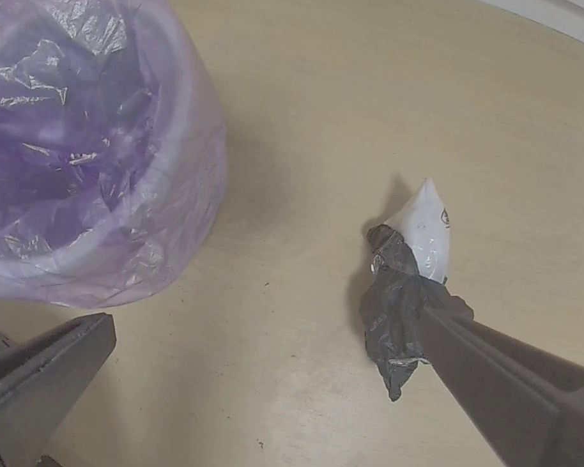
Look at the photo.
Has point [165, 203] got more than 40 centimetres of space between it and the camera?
No

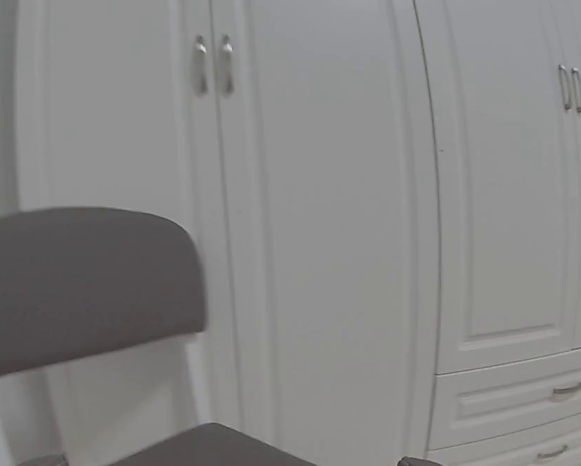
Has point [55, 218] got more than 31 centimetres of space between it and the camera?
Yes

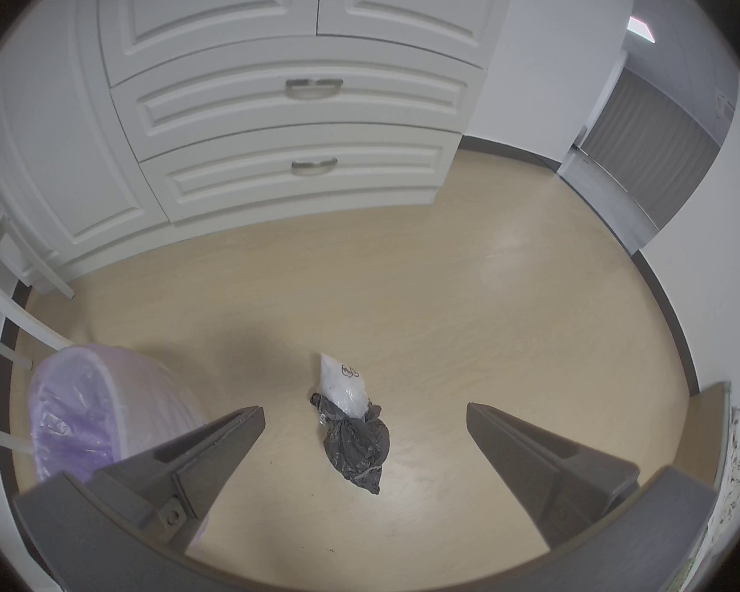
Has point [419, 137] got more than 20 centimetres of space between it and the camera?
Yes

